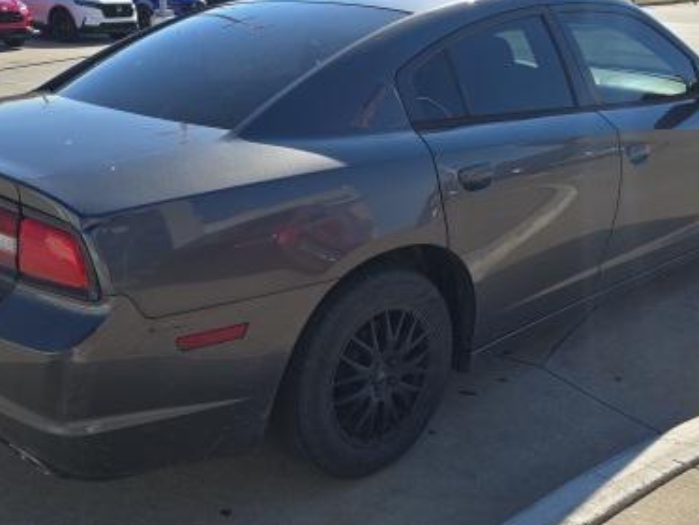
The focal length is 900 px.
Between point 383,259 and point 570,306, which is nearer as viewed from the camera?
point 383,259

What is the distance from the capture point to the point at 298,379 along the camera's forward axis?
275 cm

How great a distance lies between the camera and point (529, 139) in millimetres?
3340

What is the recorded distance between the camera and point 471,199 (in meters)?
3.12

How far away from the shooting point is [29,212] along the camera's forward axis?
2.39m

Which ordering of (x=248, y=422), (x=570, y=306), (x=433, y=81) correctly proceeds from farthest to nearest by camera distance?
(x=570, y=306) → (x=433, y=81) → (x=248, y=422)

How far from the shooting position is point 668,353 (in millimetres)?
4055

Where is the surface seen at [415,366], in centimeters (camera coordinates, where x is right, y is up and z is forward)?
(23, -36, 313)

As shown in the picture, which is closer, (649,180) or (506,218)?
(506,218)

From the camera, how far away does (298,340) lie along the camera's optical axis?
8.97 ft

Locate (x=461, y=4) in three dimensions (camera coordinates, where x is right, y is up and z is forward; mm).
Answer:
(421, 967, 3399)

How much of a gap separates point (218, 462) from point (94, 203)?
125cm

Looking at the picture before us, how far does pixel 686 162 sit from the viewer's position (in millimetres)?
4133

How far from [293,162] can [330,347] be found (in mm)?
582

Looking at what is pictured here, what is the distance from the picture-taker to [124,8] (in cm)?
1971

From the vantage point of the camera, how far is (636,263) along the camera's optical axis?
4058 mm

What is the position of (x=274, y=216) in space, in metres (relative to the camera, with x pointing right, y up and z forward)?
(-0.21, 0.13, 2.53)

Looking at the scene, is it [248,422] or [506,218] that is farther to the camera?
[506,218]

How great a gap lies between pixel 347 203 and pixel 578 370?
1660 mm

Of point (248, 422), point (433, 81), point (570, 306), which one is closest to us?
point (248, 422)

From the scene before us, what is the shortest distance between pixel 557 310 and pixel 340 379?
47.2 inches

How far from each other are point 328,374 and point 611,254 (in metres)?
1.64

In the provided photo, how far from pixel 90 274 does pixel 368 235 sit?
0.88 meters
